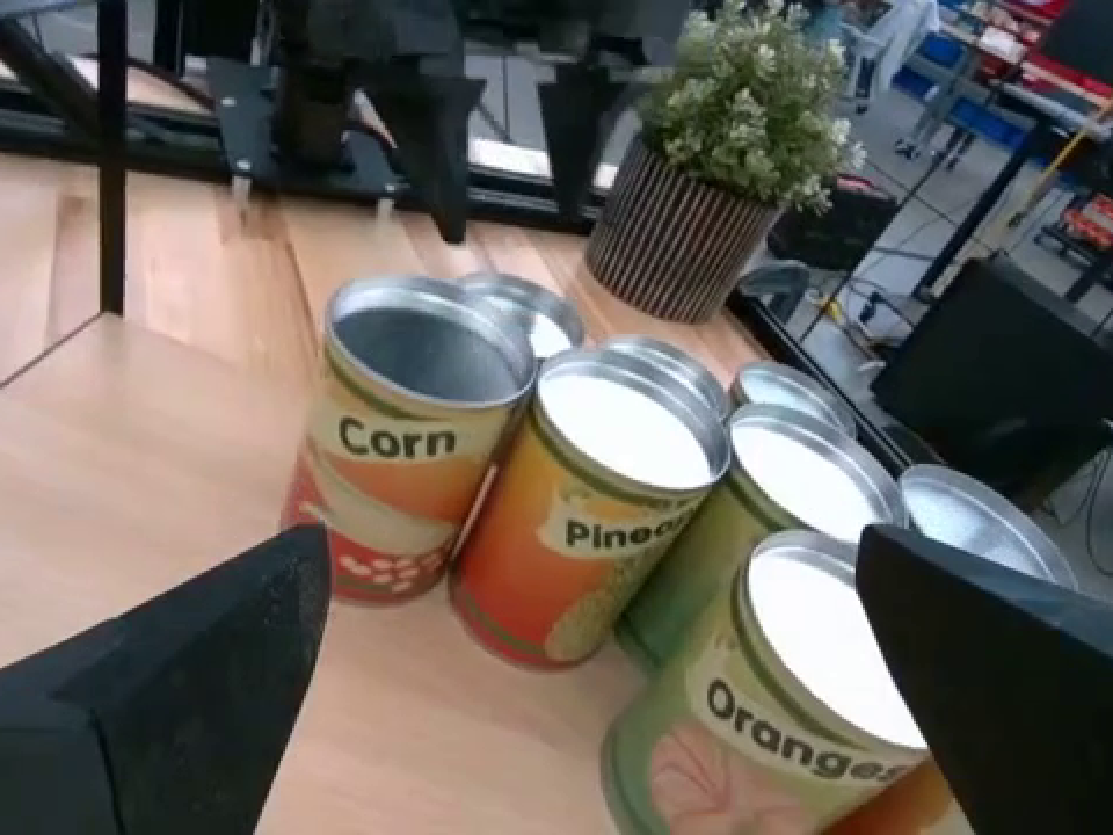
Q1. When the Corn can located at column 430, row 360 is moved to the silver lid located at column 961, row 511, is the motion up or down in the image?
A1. down

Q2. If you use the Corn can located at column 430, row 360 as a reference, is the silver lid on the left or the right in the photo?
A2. right

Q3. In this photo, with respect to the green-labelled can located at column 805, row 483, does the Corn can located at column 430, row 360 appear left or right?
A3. left

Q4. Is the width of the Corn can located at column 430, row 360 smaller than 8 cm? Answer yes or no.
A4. Yes.

